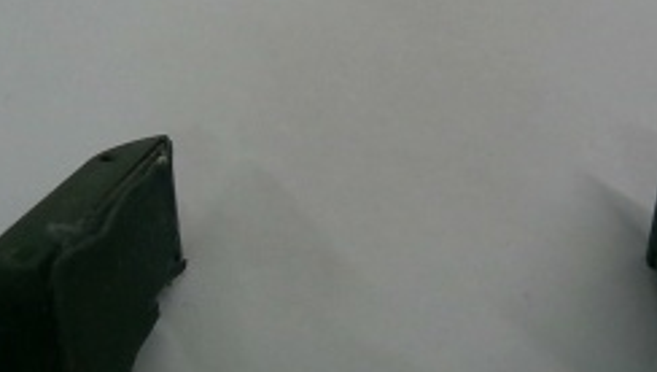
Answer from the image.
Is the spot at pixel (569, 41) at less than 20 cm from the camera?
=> Yep.
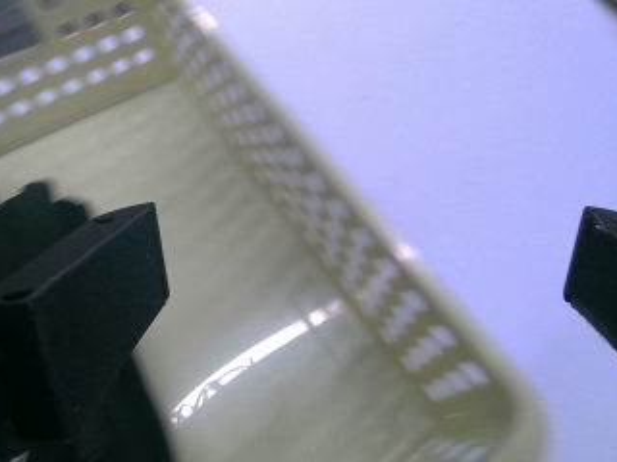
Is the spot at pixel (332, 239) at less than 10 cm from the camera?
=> Nope.
